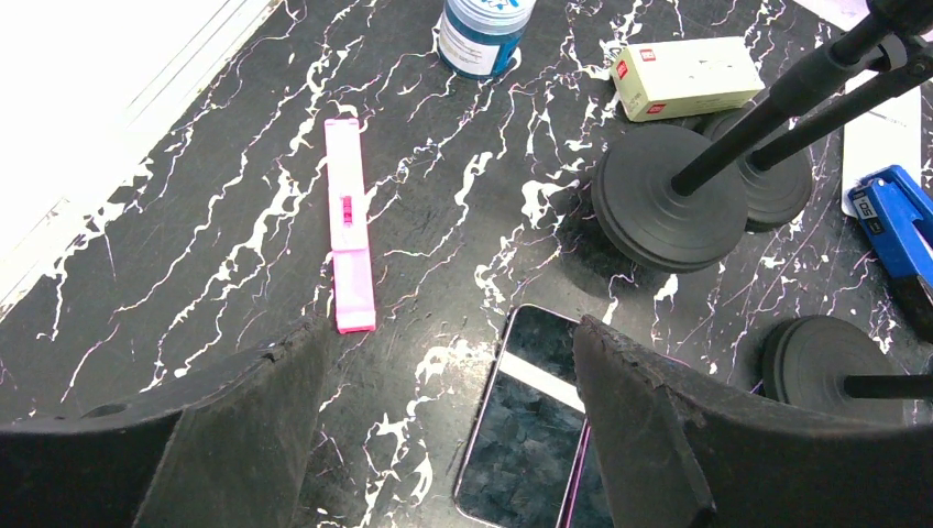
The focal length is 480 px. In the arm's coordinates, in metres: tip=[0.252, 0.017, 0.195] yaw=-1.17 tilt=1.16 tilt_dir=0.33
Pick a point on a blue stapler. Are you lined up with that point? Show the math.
Blue stapler: at (892, 204)
Going straight down, the gripper lands at: (408, 367)
Offset right in the image ≈ 0.397 m
Offset up in the image ≈ 0.136 m
Image right, in the arm's axes = (cos(yaw), sin(yaw)) = (cos(-1.17), sin(-1.17)) = (0.390, -0.921)
Image up, in the arm's axes = (-sin(yaw), cos(yaw)) = (0.921, 0.390)
Move = offset right × image right + offset up × image up = 0.397 × (0.390, -0.921) + 0.136 × (0.921, 0.390) = (0.280, -0.313) m
Goal = tip + move = (0.252, 0.017) + (0.280, -0.313) = (0.532, -0.296) m
Distance to move = √(0.280² + (-0.313)²) = 0.420 m
Lined up (within 0.02 m)? 0.420 ≥ 0.02, so no
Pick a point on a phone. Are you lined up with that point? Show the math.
Phone: at (526, 446)
Going straight down, the gripper lands at: (408, 367)
Offset right in the image ≈ 0.079 m
Offset up in the image ≈ -0.051 m
Image right, in the arm's axes = (cos(yaw), sin(yaw)) = (cos(-1.17), sin(-1.17)) = (0.390, -0.921)
Image up, in the arm's axes = (-sin(yaw), cos(yaw)) = (0.921, 0.390)
Move = offset right × image right + offset up × image up = 0.079 × (0.390, -0.921) + (-0.051) × (0.921, 0.390) = (-0.016, -0.093) m
Goal = tip + move = (0.252, 0.017) + (-0.016, -0.093) = (0.236, -0.076) m
Distance to move = √((-0.016)² + (-0.093)²) = 0.094 m
Lined up (within 0.02 m)? 0.094 ≥ 0.02, so no
